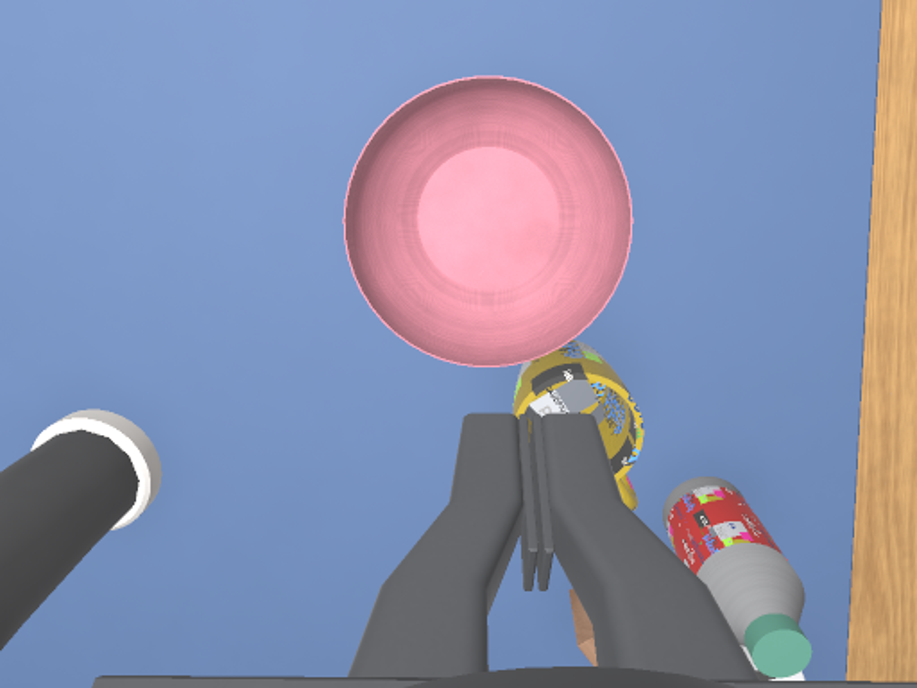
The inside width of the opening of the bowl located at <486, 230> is 6 inches.
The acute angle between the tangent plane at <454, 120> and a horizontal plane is 41°.
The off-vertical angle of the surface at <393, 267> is 46°.
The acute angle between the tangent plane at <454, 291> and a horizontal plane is 29°.
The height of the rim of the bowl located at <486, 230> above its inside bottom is 2 inches.
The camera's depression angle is 74°.
